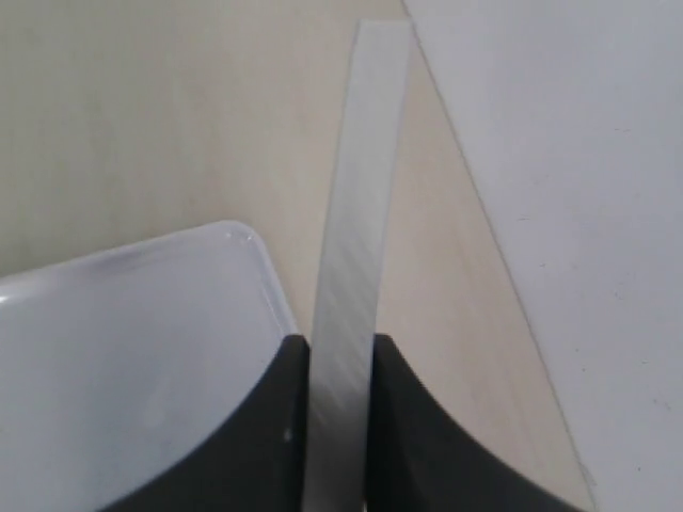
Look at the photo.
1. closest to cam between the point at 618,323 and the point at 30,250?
The point at 30,250.
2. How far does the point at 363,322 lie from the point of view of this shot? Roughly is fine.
About 0.12 metres.
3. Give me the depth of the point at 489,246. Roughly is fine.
About 0.60 metres.
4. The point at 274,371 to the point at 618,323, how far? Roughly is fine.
About 0.49 metres.
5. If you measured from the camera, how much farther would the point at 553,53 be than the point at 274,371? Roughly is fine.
About 0.40 metres.
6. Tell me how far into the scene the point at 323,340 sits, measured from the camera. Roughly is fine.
About 0.11 metres.
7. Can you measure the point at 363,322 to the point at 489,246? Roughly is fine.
About 0.51 metres.
